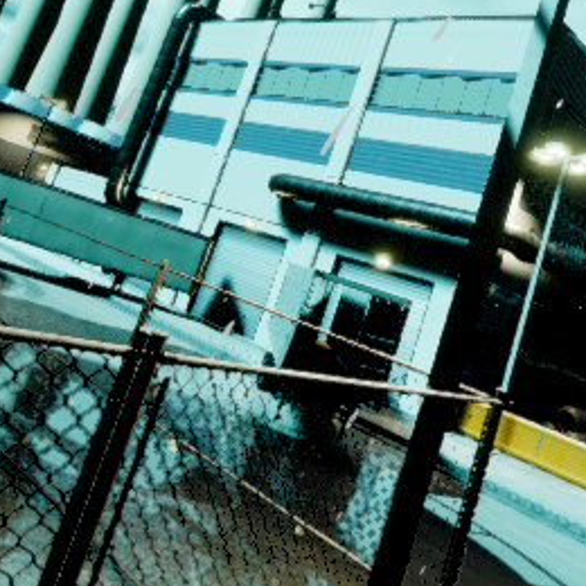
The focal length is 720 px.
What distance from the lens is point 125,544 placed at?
9366mm

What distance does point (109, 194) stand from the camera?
40316 millimetres

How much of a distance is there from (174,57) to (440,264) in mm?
22341

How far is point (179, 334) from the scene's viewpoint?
28.1 meters

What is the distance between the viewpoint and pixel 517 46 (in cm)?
2518

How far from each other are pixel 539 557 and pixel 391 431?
687 centimetres

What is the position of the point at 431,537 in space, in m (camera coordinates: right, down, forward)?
(2.53, 4.13, 13.51)

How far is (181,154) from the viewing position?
38.6 m

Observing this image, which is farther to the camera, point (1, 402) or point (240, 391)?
point (240, 391)

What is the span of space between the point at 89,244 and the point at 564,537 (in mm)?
21968

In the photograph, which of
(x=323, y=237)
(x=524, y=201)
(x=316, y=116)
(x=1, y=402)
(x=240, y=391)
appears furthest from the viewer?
(x=316, y=116)

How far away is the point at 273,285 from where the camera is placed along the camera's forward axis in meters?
31.7

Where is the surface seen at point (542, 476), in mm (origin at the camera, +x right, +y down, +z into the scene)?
(7501, 5267, 22073)

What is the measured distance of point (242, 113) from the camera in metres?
35.6

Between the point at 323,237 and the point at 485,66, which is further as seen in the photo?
the point at 323,237

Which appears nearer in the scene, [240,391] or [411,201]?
[240,391]

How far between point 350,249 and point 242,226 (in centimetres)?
683

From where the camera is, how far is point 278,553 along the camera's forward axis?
1053 cm

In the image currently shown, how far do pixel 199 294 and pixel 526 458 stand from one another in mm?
17791

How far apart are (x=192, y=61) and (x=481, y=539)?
32506 mm

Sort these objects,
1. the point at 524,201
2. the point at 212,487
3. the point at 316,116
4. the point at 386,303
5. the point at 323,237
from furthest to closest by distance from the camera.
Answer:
the point at 316,116, the point at 323,237, the point at 524,201, the point at 386,303, the point at 212,487

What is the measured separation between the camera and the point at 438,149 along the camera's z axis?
26897mm

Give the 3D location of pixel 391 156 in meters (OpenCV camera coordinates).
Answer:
(4.02, -5.61, 28.50)
